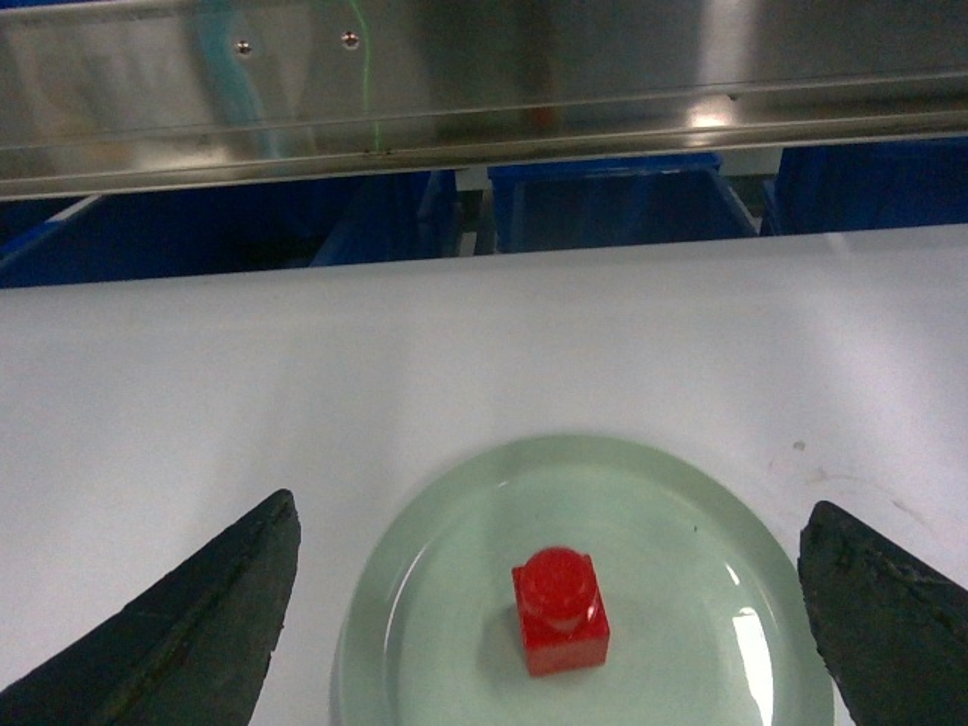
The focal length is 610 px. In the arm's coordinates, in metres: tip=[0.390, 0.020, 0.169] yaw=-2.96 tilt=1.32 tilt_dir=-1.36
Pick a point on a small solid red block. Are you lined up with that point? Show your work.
Small solid red block: at (563, 619)
Where the gripper would land if lowered vertically: below the image
Offset right in the image: about 0.004 m
Offset up in the image: about 0.031 m
Image right, in the arm's axes = (cos(yaw), sin(yaw)) = (cos(-2.96), sin(-2.96)) = (-0.984, -0.181)
Image up, in the arm's axes = (-sin(yaw), cos(yaw)) = (0.181, -0.984)
Move = offset right * image right + offset up * image up = 0.004 * (-0.984, -0.181) + 0.031 * (0.181, -0.984) = (0.002, -0.031) m
Target = tip + move = (0.390, 0.020) + (0.002, -0.031) = (0.392, -0.011) m
Distance to move = sqrt(0.002^2 + (-0.031)^2) = 0.031 m
Lined up (within 0.02 m)? 0.031 >= 0.02, so no
